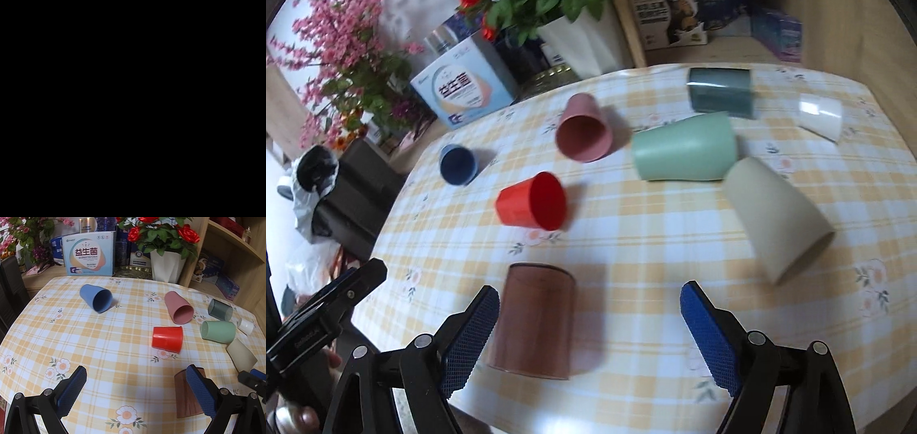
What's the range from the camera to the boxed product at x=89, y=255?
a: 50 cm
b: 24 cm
a: 50 cm
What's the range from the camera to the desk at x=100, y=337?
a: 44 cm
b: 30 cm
b: 30 cm
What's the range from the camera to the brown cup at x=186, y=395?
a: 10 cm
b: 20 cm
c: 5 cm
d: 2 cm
b: 20 cm
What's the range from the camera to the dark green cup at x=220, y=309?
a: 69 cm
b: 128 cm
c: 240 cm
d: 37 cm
d: 37 cm
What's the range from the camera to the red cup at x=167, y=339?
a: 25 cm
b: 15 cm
a: 25 cm
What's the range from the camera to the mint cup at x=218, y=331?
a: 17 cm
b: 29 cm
b: 29 cm
